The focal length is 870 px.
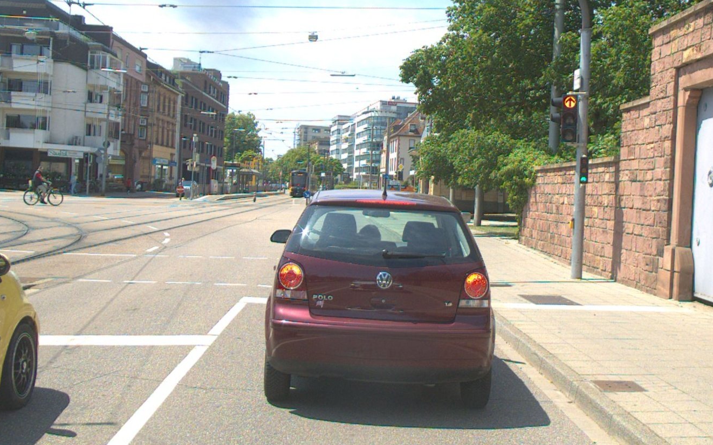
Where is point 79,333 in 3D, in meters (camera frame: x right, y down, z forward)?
(-2.74, 1.05, 8.72)

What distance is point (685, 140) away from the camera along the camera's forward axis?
1236cm

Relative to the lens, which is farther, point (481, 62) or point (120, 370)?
point (481, 62)

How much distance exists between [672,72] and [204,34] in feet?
109

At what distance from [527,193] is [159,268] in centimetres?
1140

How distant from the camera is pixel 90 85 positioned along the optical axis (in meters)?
77.1

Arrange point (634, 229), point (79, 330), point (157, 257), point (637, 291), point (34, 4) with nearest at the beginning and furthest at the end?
point (79, 330)
point (637, 291)
point (634, 229)
point (157, 257)
point (34, 4)

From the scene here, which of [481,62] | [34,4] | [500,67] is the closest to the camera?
[500,67]

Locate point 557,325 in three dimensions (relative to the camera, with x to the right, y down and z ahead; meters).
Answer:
(2.20, 1.07, 9.51)

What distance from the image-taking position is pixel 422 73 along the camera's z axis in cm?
2835

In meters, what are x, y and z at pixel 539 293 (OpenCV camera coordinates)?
(2.71, 1.00, 12.89)

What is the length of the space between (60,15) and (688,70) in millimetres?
73742

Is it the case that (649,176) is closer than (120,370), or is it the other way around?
(120,370)

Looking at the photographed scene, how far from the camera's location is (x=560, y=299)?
39.6 feet

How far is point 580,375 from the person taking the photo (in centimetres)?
690

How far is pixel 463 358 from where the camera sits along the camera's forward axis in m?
5.76

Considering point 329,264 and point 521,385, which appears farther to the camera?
point 521,385

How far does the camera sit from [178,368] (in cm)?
702

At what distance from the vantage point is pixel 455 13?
28408 mm

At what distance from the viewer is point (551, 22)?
86.5 ft

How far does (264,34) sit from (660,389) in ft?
126

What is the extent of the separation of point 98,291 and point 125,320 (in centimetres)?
290

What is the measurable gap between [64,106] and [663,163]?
214ft
